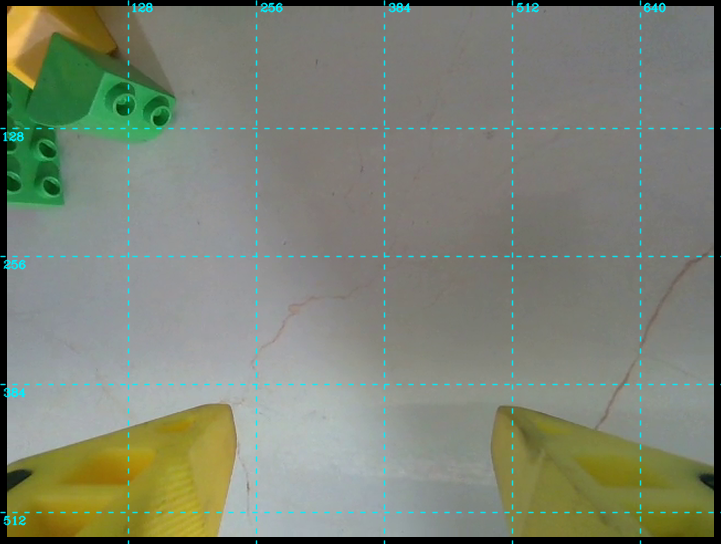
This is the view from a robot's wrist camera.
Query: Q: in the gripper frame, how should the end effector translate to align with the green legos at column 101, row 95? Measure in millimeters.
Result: Left: 88 millimeters / up: 60 millimeters
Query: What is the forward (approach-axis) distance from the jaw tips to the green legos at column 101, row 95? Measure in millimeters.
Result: Roughly 85 millimeters
